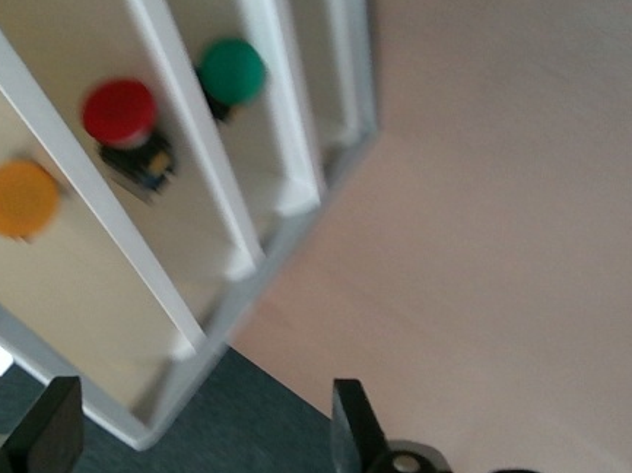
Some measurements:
If this picture were rotated 180 degrees, would the red button seen at 117,110 end up to the left or right of the green button seen at 231,70? Return JSON. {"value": "right"}
Is the gripper's horizontal pixel coordinate larger or smaller than the red button seen at 117,110's, when x is measured from the right edge of the camera image? Return JSON. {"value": "smaller"}
